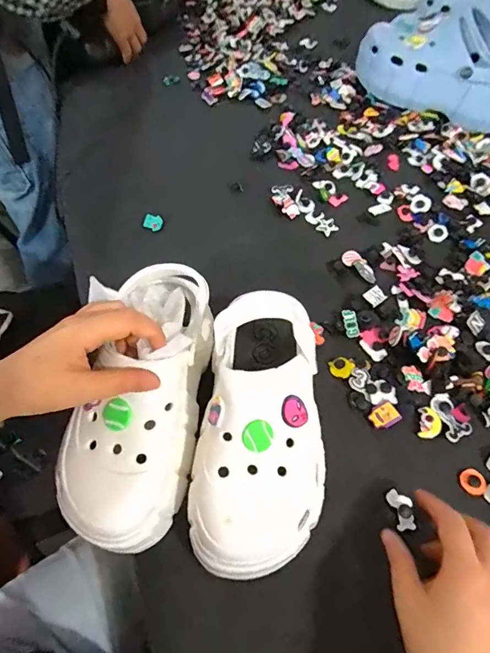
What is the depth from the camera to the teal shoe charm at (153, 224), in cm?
55.9
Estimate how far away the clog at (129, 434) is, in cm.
35.8
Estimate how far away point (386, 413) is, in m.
0.41
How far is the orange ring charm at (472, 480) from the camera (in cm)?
38.8
